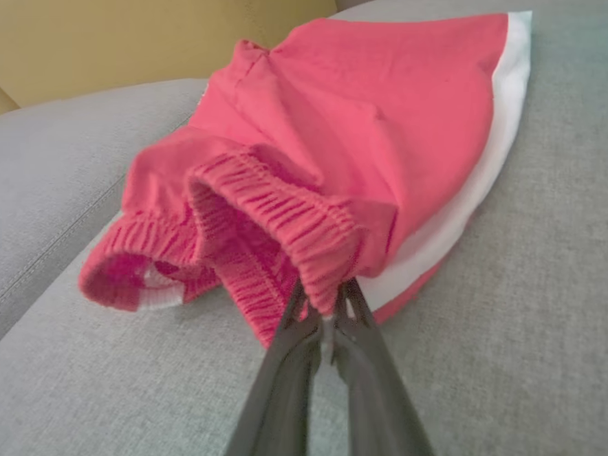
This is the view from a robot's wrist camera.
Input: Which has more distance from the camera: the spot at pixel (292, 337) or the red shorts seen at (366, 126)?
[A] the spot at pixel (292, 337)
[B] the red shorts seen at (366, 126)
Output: B
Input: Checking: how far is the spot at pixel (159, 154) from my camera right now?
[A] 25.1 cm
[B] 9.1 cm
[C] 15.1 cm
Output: C
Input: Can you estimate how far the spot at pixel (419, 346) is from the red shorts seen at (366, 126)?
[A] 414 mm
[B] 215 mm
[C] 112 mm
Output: C
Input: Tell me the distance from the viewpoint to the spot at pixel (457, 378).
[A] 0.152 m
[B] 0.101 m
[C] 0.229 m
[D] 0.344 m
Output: B
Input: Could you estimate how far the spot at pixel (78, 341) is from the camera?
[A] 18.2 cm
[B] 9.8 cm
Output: A
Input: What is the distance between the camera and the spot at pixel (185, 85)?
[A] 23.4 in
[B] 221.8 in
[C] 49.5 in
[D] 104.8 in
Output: A
